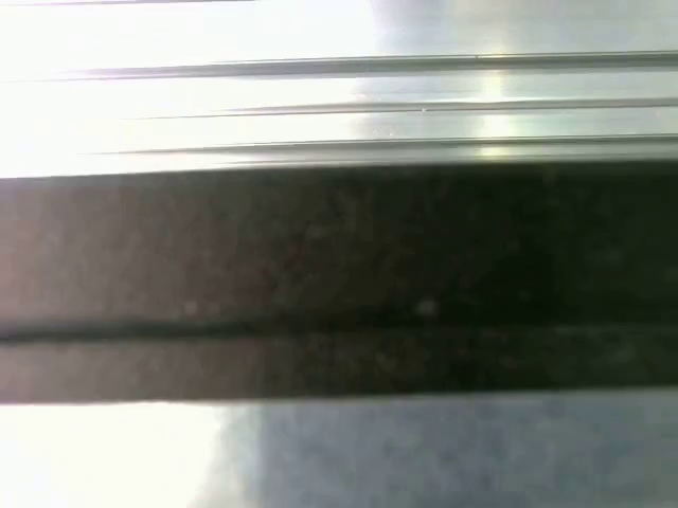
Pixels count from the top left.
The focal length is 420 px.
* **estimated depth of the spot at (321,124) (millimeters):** 191
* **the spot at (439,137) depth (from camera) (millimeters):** 190
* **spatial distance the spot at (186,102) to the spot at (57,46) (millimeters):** 66
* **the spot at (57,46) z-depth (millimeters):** 192
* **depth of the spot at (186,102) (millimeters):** 191
